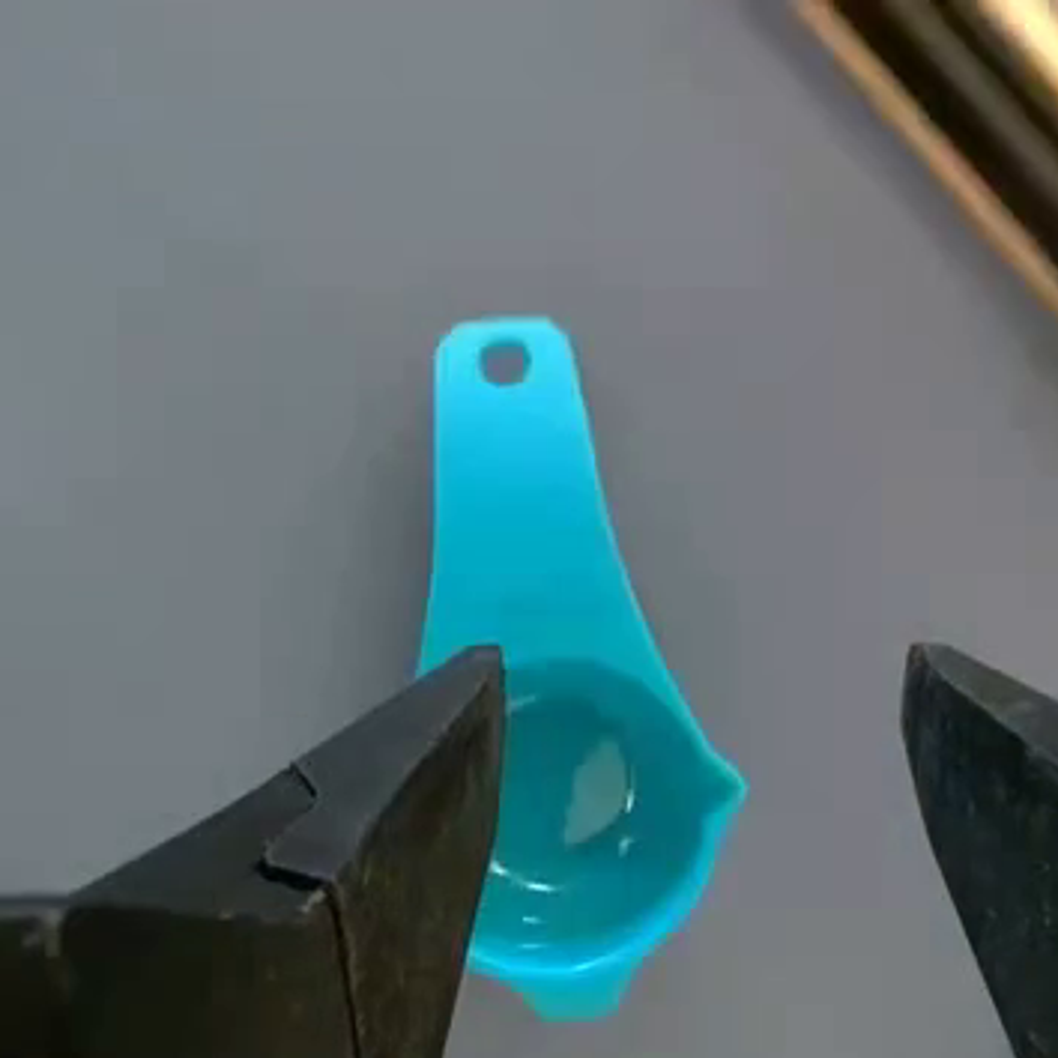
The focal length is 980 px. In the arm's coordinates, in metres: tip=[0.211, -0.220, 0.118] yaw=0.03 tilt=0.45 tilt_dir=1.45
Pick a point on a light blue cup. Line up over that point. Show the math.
Light blue cup: pixel (554, 745)
Spot straight below the gripper: (656, 671)
Gap right in the image: about -0.020 m
Gap up in the image: about -0.016 m
Image right, in the arm's axes = (cos(yaw), sin(yaw)) = (cos(0.03), sin(0.03)) = (1.000, 0.030)
Image up, in the arm's axes = (-sin(yaw), cos(yaw)) = (-0.030, 1.000)
Move = gap right * image right + gap up * image up = -0.020 * (1.000, 0.030) + (-0.016) * (-0.030, 1.000) = (-0.020, -0.017) m
New position = tip + move = (0.211, -0.220) + (-0.020, -0.017) = (0.191, -0.237) m
Distance to move = sqrt((-0.020)^2 + (-0.017)^2) = 0.026 m
Lined up to begin with (within 0.02 m)? 0.026 >= 0.02, so no
